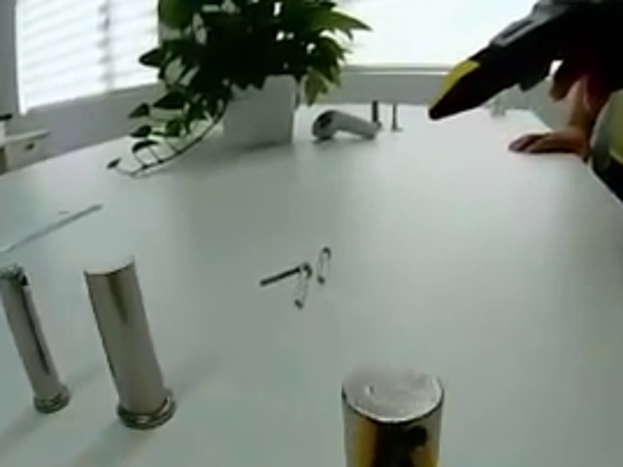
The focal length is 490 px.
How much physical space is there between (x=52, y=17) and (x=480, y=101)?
4.00m

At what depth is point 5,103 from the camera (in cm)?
360.1

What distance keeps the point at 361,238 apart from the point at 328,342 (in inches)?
6.10

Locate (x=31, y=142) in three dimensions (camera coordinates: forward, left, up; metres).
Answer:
(2.804, 1.844, 0.617)

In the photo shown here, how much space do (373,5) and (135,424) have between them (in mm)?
2510

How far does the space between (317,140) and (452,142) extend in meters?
0.26

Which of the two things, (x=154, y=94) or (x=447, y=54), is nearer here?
(x=447, y=54)

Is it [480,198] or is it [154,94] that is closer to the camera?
[480,198]

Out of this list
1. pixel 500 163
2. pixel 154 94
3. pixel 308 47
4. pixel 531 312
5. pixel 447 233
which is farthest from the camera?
pixel 154 94

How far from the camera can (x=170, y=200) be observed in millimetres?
534

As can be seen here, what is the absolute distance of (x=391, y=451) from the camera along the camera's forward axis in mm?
86

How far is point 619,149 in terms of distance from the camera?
2.128 ft

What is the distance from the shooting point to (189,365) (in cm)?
21.7

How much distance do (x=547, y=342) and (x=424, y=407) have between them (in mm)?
153

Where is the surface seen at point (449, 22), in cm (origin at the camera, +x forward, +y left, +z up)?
(220.6, -64.9, 106.2)

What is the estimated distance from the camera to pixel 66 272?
1.129 ft

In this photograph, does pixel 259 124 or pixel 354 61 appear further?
pixel 354 61

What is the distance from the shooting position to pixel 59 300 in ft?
0.98

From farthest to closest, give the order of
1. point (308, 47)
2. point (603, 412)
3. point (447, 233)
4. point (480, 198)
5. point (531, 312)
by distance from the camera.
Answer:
point (308, 47), point (480, 198), point (447, 233), point (531, 312), point (603, 412)

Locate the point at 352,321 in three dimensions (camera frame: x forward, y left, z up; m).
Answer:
(0.247, -0.021, -0.045)

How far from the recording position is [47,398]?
185 millimetres

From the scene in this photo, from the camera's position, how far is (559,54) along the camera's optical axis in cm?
28.5

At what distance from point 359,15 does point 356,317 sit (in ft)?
7.97
